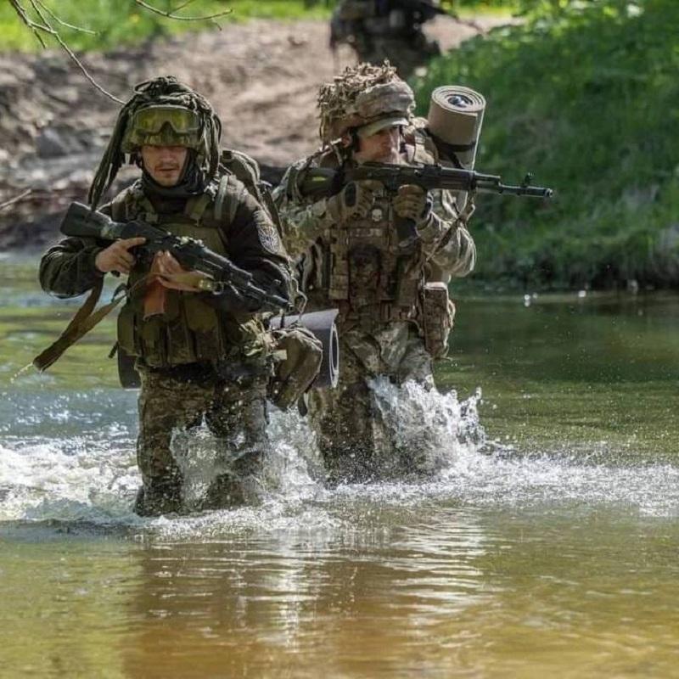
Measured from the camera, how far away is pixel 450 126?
19.4 metres

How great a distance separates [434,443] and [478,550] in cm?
370

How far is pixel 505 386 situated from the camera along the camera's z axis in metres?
25.4

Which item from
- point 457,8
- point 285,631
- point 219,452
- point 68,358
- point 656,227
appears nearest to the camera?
point 285,631

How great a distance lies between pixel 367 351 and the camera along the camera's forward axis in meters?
19.0

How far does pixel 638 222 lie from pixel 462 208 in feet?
60.8

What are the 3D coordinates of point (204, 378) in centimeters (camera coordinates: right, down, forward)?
(-51, 15, 1625)

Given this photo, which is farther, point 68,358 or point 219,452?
point 68,358

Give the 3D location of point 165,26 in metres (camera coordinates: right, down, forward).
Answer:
(-2.57, -4.62, 62.97)

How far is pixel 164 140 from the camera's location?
51.8 feet

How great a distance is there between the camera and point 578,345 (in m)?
29.0

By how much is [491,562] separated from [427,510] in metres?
2.22

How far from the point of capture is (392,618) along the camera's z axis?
13.2 meters

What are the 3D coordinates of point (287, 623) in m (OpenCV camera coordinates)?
(-0.16, 0.87, 13.12)

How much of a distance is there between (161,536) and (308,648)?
3.43 metres

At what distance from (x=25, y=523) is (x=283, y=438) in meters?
1.97

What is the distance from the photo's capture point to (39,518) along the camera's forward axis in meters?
17.1

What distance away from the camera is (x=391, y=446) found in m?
19.0

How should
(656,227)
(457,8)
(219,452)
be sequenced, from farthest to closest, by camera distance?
(457,8) > (656,227) > (219,452)

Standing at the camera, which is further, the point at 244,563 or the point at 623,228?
the point at 623,228

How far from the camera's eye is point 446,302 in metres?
19.3

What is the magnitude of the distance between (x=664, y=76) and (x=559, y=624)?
2922cm

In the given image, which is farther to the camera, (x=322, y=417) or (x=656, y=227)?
(x=656, y=227)
